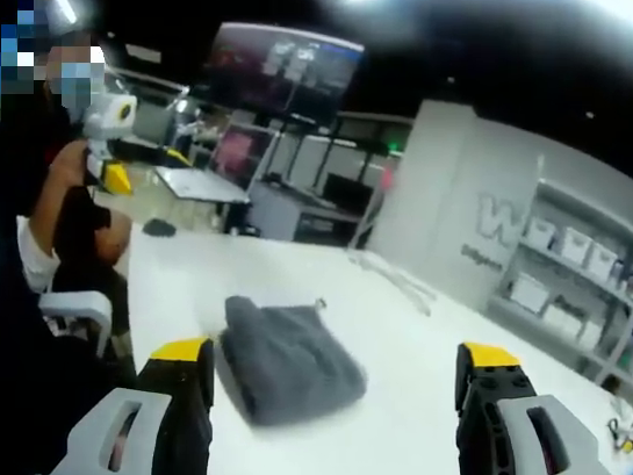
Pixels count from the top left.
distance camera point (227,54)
0.71 m.
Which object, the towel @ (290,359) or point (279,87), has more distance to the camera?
Point (279,87).
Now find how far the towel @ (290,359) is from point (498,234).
2.75 m.
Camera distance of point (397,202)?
2.87 m.
